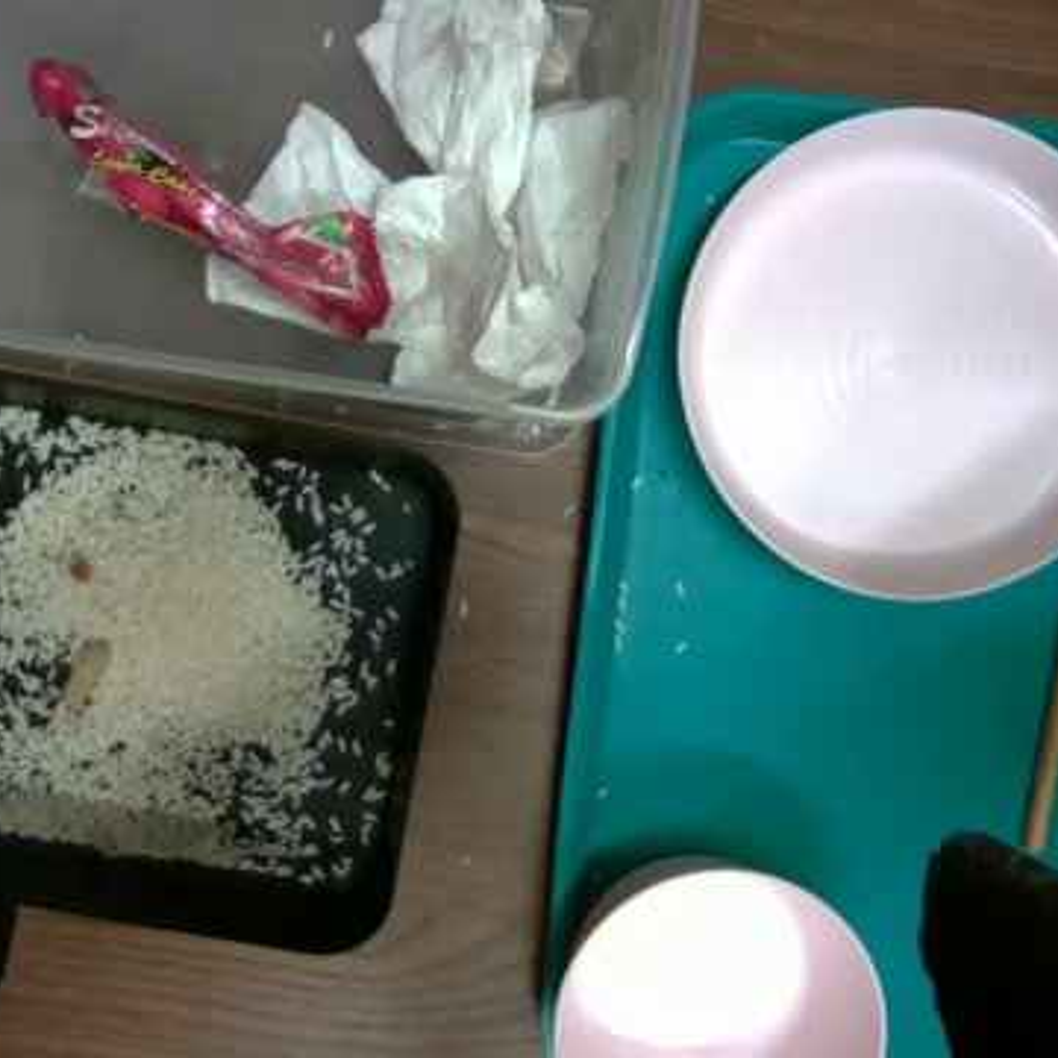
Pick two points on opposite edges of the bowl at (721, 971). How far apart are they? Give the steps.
True size ≈ 10.5 cm
Opposite edges: (574, 958), (868, 958)
Apparent size = 868 - 574 = 294 px
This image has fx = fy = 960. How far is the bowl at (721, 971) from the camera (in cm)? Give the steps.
Depth = focal length * true size / apparent size = 960 * 10.5 / 294 = 34.3 cm
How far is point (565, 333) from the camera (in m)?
0.33
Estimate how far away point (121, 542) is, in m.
0.38
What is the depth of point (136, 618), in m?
0.38
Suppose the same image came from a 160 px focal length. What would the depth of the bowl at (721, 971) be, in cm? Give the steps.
Depth = focal length * true size / apparent size = 160 * 10.5 / 294 = 5.7 cm
